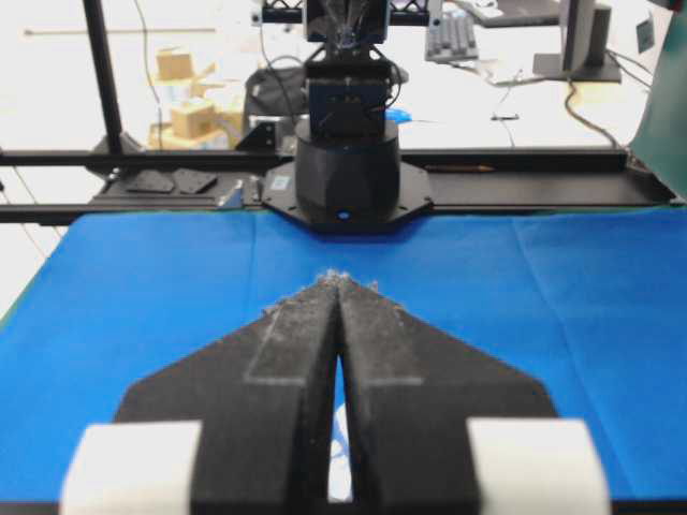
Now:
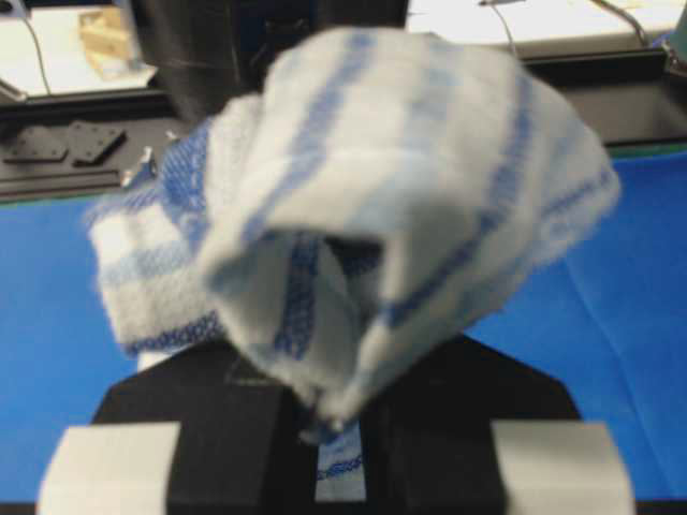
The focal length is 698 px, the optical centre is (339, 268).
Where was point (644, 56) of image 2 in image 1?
[609, 154]
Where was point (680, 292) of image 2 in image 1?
[614, 293]
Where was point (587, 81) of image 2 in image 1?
[567, 169]
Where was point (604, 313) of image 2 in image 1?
[559, 302]
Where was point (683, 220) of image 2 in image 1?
[623, 253]
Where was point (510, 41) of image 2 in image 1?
[512, 146]
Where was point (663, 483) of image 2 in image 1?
[587, 392]
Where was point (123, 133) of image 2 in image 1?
[216, 178]
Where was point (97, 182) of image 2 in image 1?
[198, 203]
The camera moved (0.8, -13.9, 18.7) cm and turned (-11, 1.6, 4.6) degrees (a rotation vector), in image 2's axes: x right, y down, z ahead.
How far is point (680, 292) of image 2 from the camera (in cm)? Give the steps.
In image 1: (614, 293)
Lens distortion: small
With the camera's turn undone = (614, 293) rotated by (11, -1.6, -4.6) degrees = (591, 137)
Shift in y = 137 − 292 = -155 px
Pixels from centre = 137 − 268 = -131 px
Depth = (focal length × move down − pixels from centre × move ahead) / shift = (698 × (-13.9) − (-131) × 18.7) / (-155) = (-9702.2 − (-2449.7)) / (-155) = -7252.5 / (-155) = 46.8 cm
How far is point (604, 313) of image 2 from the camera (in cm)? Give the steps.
In image 1: (559, 302)
Lens distortion: small
With the camera's turn undone = (559, 302) rotated by (11, -1.6, -4.6) degrees = (537, 151)
Shift in y = 151 − 313 = -162 px
Pixels from centre = 151 − 268 = -117 px
Depth = (focal length × move down − pixels from centre × move ahead) / shift = (698 × (-13.9) − (-117) × 18.7) / (-162) = (-9702.2 − (-2187.9)) / (-162) = -7514.3 / (-162) = 46.4 cm
